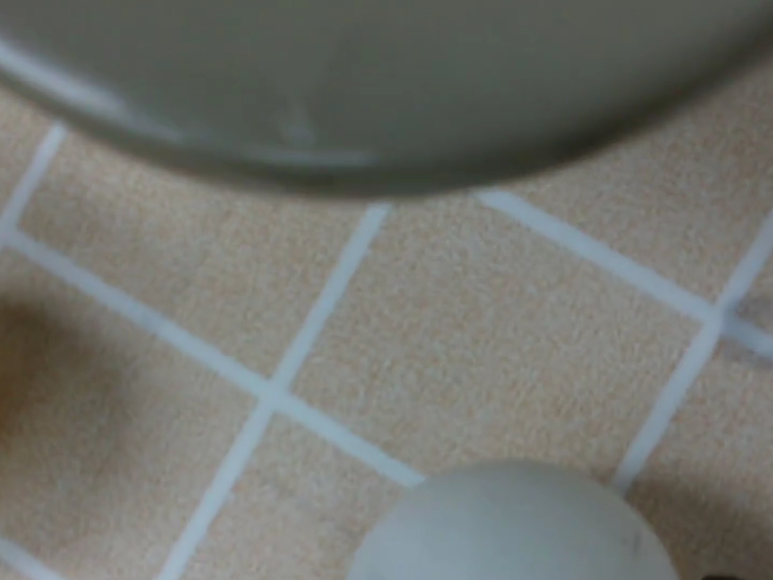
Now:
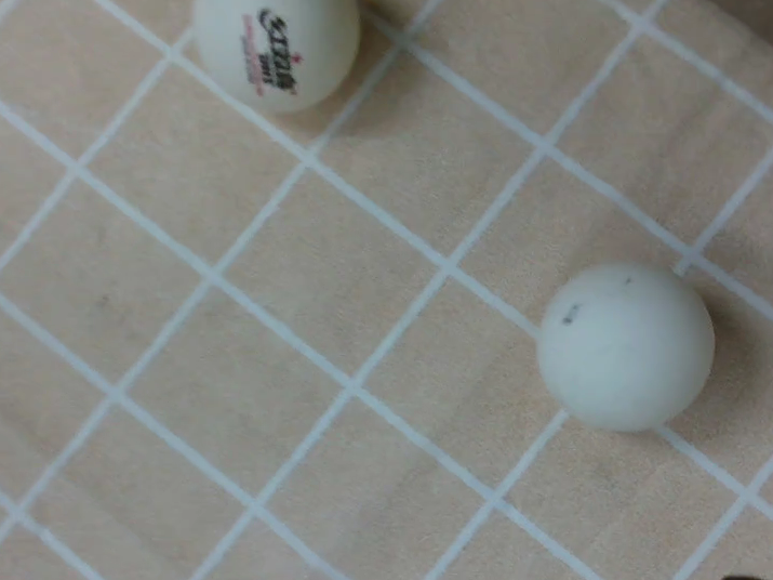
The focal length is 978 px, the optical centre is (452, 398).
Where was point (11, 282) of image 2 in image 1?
out of view
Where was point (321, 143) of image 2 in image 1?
out of view
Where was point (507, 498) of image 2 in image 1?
out of view
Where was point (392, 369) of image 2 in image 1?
out of view
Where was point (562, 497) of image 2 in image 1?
out of view
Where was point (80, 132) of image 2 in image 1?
out of view
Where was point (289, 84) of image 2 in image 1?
out of view
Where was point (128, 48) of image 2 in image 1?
out of view
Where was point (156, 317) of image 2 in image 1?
out of view
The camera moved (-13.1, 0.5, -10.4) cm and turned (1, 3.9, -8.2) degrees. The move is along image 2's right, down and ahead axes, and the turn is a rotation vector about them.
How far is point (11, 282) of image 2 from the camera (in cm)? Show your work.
Match in image 1: out of view, so can't triangulate
Depth by eye ~ 26.0 cm
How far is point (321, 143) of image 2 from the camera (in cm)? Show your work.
Match in image 1: out of view, so can't triangulate
Depth by eye ~ 25.7 cm
